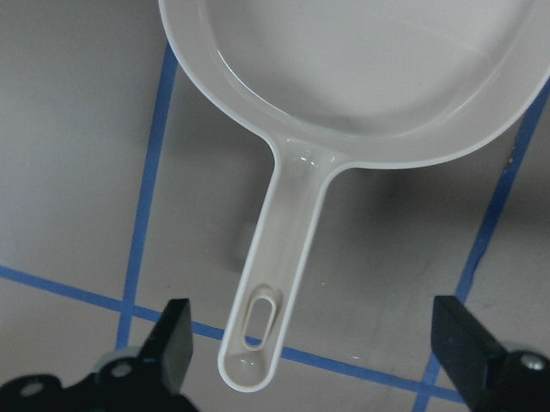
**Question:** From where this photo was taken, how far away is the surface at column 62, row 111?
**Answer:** 28.4 centimetres

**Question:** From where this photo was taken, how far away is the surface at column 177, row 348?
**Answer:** 12.4 centimetres

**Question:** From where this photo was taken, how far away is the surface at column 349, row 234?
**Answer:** 29.1 centimetres

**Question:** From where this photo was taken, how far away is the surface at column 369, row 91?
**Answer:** 26.5 centimetres

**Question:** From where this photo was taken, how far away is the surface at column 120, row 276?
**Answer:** 31.0 centimetres

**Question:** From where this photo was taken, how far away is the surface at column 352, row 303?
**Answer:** 30.2 centimetres

